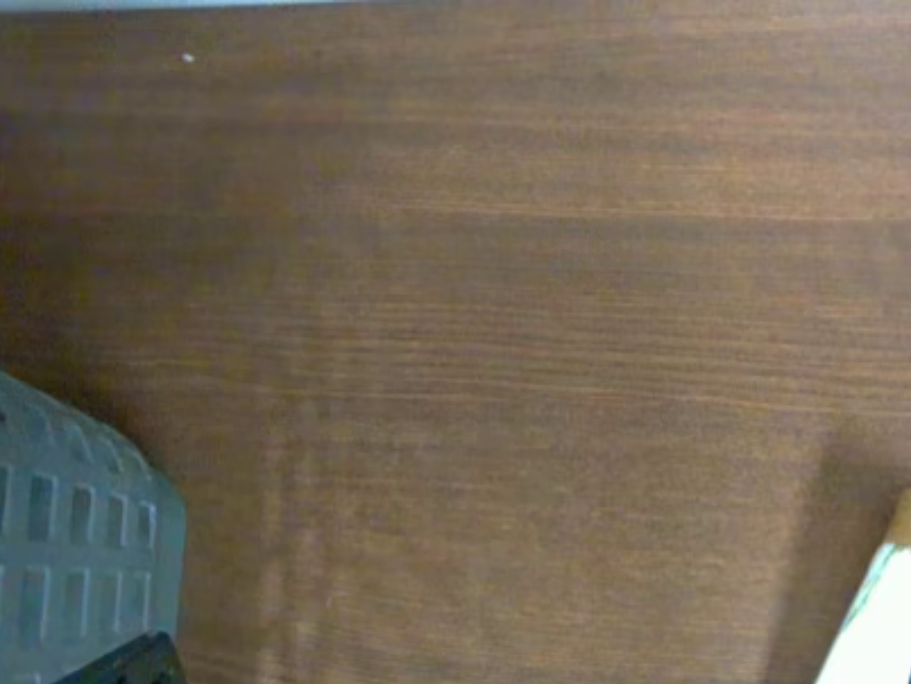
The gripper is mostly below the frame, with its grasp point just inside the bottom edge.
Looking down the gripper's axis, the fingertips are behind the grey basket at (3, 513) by 13.6 cm.
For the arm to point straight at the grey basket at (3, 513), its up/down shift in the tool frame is 6.8 cm down.
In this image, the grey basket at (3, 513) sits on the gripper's left.
